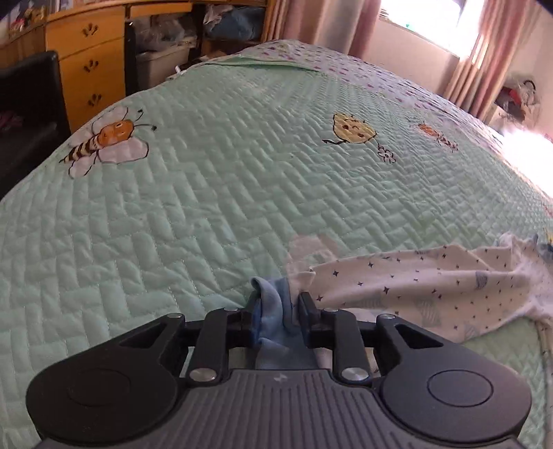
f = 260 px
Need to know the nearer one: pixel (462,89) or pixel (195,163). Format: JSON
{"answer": "pixel (195,163)"}
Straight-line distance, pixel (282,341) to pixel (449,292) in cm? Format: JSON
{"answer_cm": 14.8}
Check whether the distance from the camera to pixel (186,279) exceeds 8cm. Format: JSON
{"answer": true}
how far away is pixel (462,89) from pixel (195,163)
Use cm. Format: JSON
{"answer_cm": 253.0}
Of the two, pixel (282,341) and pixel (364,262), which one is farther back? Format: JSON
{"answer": "pixel (364,262)"}
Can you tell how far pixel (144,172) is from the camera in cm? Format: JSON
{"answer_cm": 20.2}
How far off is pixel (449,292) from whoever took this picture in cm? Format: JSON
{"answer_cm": 17.7}
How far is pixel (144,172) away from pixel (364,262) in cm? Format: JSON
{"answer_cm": 20.0}
